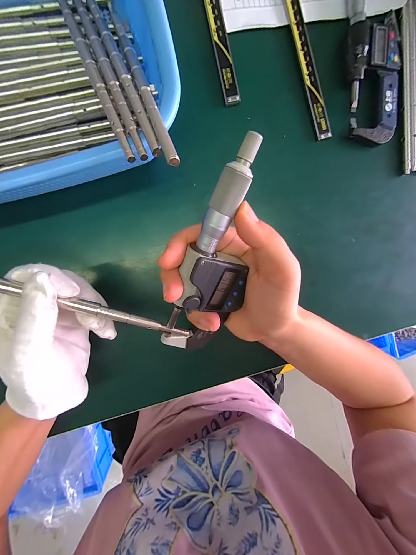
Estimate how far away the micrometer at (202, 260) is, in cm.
15.1
